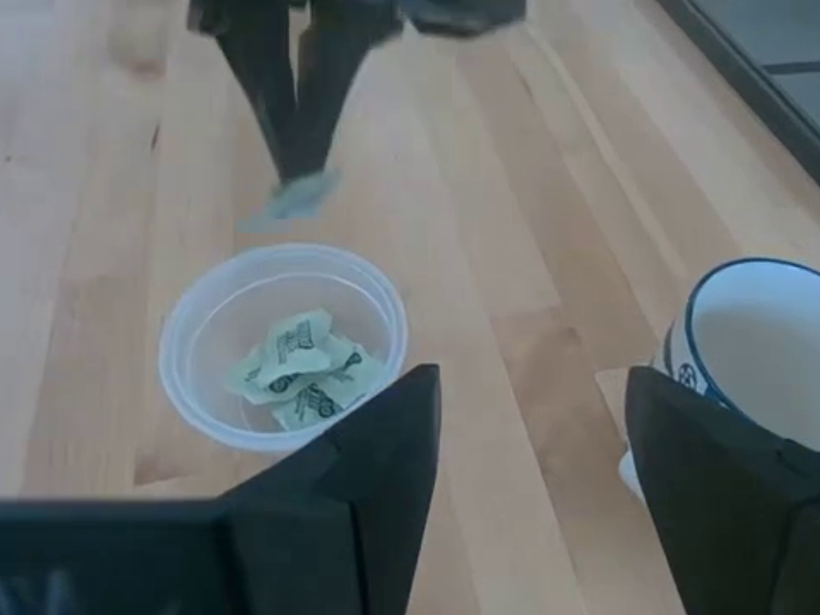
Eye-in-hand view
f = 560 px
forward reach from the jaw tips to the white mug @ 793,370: 119 millimetres
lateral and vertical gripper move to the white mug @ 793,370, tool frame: 125 millimetres to the right, then 54 millimetres down
